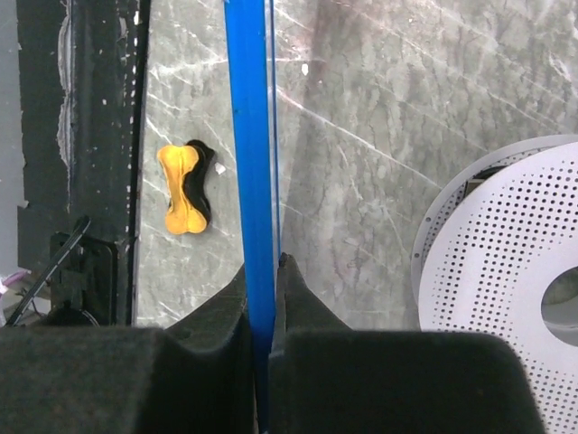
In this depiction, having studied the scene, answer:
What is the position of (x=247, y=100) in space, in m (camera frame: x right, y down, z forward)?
(-0.008, -0.021, 0.071)

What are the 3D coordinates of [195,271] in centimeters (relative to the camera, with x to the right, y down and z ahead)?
(-8.6, 5.0, 36.1)

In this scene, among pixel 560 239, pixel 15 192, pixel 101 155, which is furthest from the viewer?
pixel 15 192

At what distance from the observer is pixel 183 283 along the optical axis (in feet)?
1.205

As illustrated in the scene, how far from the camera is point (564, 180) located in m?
0.219

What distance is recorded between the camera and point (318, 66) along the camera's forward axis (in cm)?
29.8

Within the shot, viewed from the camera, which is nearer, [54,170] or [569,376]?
[569,376]

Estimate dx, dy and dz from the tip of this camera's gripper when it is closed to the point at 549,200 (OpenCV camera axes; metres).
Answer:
(0.156, -0.028, 0.074)

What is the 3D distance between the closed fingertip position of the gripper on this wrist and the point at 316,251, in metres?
0.184

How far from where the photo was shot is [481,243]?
9.31 inches

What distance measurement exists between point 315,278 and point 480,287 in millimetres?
135

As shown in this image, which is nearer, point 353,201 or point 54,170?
point 353,201

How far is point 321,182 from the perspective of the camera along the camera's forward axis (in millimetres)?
317

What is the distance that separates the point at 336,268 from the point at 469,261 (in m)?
0.116

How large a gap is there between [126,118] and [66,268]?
0.531 ft

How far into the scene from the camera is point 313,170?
31.6cm

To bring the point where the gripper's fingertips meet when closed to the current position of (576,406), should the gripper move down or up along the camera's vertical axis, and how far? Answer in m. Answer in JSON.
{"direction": "down", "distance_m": 0.101}

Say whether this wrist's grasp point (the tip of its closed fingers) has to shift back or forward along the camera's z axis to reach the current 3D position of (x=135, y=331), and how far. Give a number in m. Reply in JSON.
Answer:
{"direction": "back", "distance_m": 0.115}

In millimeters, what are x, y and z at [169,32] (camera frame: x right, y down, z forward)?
(-98, -151, 317)

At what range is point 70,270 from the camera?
381 mm

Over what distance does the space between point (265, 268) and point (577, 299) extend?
302mm

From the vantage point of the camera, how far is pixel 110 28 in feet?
1.070

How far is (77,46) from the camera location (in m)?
0.335

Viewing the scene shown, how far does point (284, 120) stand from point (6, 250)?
0.322m

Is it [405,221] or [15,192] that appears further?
[15,192]

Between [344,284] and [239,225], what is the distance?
103 millimetres

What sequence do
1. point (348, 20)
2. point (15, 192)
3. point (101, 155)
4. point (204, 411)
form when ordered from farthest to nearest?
1. point (15, 192)
2. point (101, 155)
3. point (348, 20)
4. point (204, 411)
